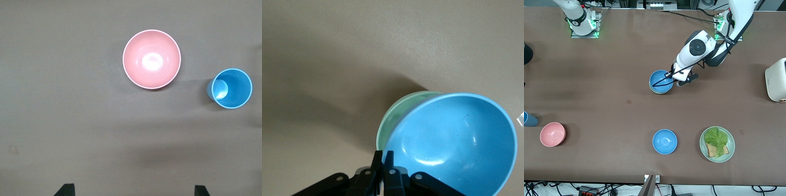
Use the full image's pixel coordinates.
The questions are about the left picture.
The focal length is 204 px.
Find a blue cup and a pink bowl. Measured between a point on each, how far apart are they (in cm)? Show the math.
Blue cup: pixel (232, 89), depth ≈ 49.5 cm
Pink bowl: pixel (152, 59), depth ≈ 51.2 cm
Gap in the image plane ≈ 21.2 cm
Depth gap = 51.2 - 49.5 = 1.7 cm
Distance = sqrt(gap in the image plane^2 + depth gap^2) = sqrt(21.2^2 + 1.7^2) = 21.3 cm
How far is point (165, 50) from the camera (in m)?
0.500
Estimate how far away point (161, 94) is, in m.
0.533
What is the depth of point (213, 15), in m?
0.508
